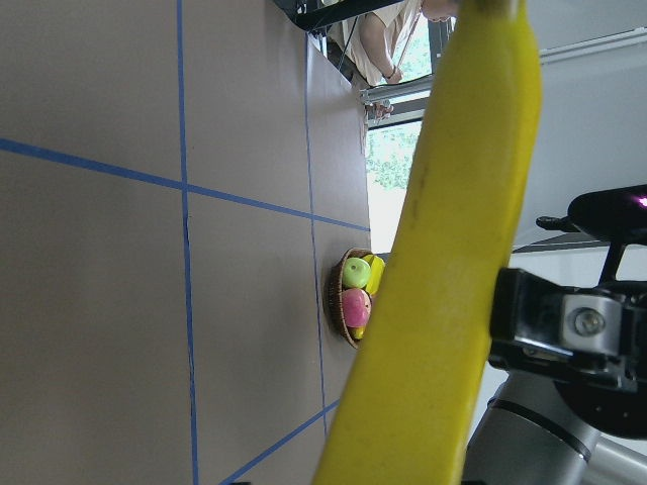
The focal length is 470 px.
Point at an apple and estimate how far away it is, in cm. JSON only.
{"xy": [356, 272], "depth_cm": 104.0}
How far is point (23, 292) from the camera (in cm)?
40.5
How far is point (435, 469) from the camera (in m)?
0.132
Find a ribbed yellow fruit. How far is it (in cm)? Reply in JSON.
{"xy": [400, 426], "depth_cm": 13.5}
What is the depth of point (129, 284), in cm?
51.5
